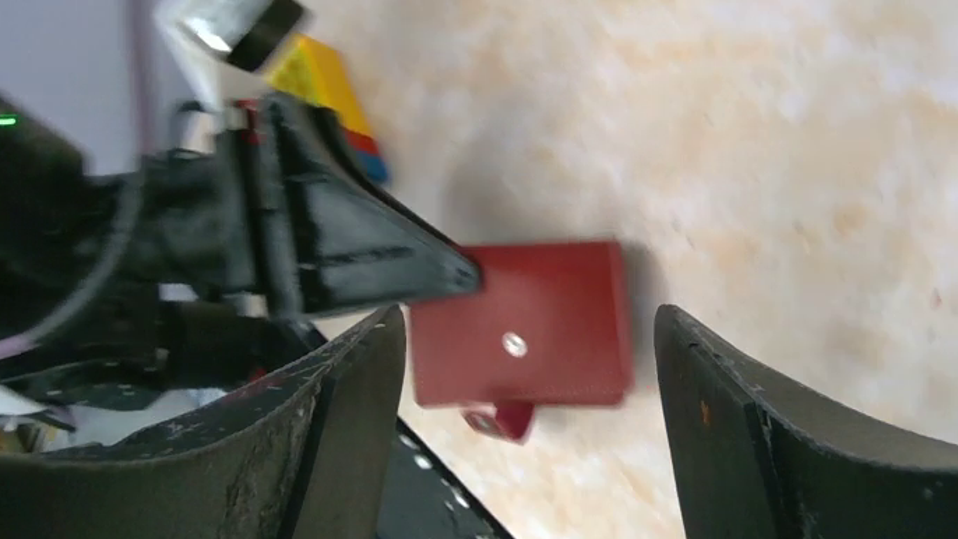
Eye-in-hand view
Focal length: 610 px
<question>How far to go forward till I'm level with the red holder seen at (522, 344)?</question>
<answer>5.7 centimetres</answer>
<question>For alignment with the red holder seen at (522, 344), what lateral step should the arm take?</question>
<answer>left by 0.7 centimetres</answer>
